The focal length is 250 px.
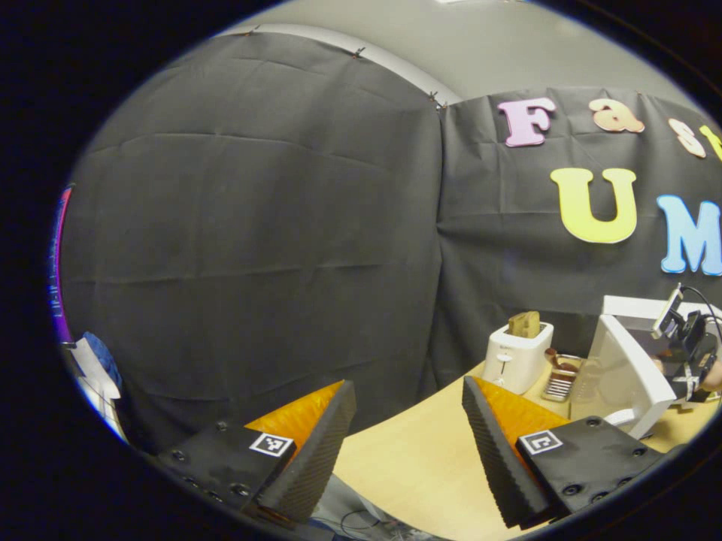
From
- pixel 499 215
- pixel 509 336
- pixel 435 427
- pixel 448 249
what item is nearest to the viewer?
pixel 435 427

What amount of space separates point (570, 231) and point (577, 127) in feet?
1.91

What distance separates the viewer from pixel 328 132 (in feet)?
2.29

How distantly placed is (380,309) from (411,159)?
70.3 cm

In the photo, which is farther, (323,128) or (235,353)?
(323,128)

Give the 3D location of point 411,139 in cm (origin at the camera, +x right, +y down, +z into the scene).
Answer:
(19.4, -66.4, 90.3)

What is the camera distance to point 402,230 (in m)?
0.87

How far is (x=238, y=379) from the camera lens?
550mm

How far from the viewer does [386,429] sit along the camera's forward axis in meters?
0.38

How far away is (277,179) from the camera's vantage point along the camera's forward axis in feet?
2.05

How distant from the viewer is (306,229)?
0.68 metres

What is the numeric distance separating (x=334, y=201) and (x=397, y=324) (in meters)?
0.53

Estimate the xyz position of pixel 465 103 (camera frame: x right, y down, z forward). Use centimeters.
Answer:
(52.5, -110.0, 95.2)

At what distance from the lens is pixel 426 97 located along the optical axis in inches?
38.73

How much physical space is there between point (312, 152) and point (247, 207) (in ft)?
0.94

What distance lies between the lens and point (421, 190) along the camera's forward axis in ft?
3.04

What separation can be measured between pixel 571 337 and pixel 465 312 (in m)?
0.45

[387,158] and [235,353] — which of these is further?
[387,158]

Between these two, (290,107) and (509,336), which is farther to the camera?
(290,107)

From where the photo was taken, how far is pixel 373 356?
792 millimetres

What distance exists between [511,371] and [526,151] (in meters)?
0.96

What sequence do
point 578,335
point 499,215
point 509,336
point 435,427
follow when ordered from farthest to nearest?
point 499,215 → point 578,335 → point 509,336 → point 435,427

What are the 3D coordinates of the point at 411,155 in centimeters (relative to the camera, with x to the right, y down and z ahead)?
(19.3, -56.2, 90.1)
